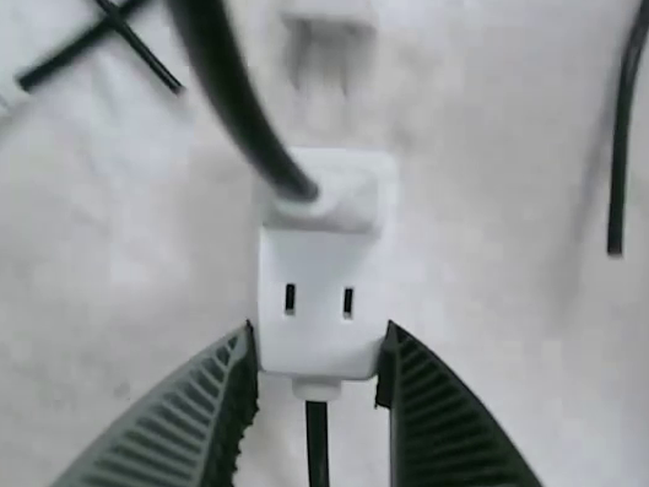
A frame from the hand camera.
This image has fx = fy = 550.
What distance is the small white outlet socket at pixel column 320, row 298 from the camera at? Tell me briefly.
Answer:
Depth: 4.6 inches.
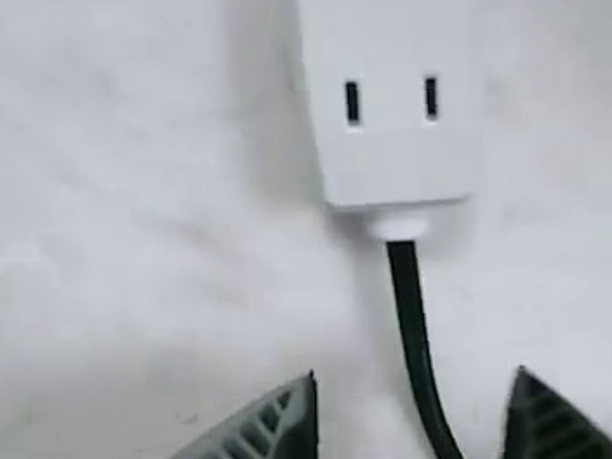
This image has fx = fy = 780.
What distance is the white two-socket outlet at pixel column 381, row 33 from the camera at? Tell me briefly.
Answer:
Depth: 5.1 inches.
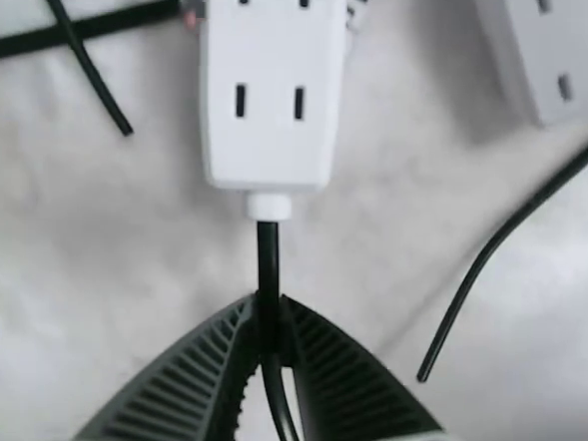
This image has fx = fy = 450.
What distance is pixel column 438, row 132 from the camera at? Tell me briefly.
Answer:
Depth: 5.1 inches.
